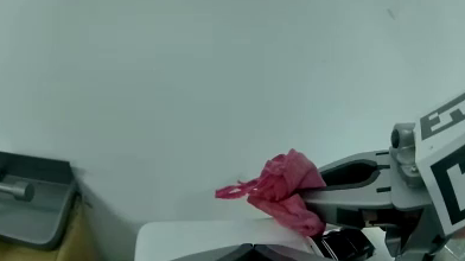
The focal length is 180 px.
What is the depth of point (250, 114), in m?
0.23
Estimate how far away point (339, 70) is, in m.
0.24
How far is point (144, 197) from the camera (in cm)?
23.2
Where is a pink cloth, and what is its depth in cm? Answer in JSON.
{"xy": [279, 186], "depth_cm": 16.2}
